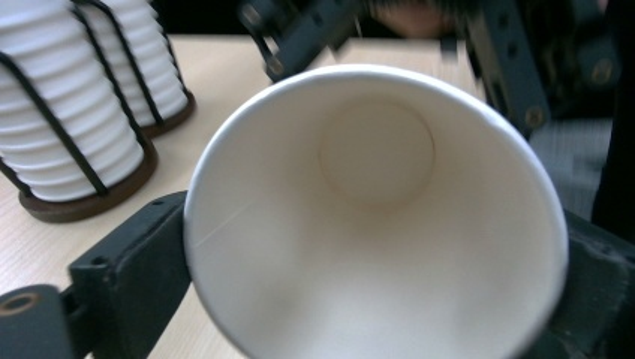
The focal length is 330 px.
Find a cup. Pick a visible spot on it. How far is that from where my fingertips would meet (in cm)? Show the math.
Where the fingertips would meet: pixel (347, 198), depth: about 11.2 cm
Cup: pixel (391, 186), depth: about 11.3 cm
Forward = object depth - fingertip depth = 11.3 - 11.2 = 0.1 cm
Right of the fingertips: about 1.6 cm
Down from the fingertips: about -0.4 cm
Straight-line distance = sqrt(forward^2 + right^2 + down^2) = sqrt(0.1^2 + 1.6^2 + (-0.4)^2) = 1.7 cm
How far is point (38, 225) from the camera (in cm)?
24.4
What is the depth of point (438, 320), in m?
0.076
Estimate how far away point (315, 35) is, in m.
0.118
